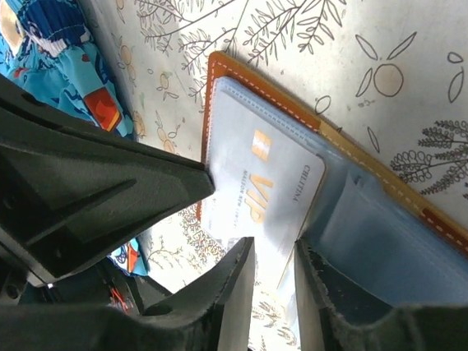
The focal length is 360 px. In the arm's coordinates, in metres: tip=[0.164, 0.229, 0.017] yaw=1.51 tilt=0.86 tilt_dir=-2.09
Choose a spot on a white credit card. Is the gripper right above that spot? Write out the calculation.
White credit card: at (266, 170)
Where the gripper would land: (284, 238)
Offset right in the picture ~ -0.009 m
Offset up in the picture ~ 0.030 m
Picture right, in the arm's axes = (cos(yaw), sin(yaw)) = (cos(1.51), sin(1.51)) = (0.061, 0.998)
Picture up, in the arm's axes = (-sin(yaw), cos(yaw)) = (-0.998, 0.061)
Move = offset right * picture right + offset up * picture up = -0.009 * (0.061, 0.998) + 0.030 * (-0.998, 0.061) = (-0.030, -0.007) m
Target = tip + move = (0.164, 0.229) + (-0.030, -0.007) = (0.134, 0.222) m
Distance to move = sqrt((-0.030)**2 + (-0.007)**2) = 0.031 m
Lined up (within 0.02 m)? 0.031 >= 0.02, so no
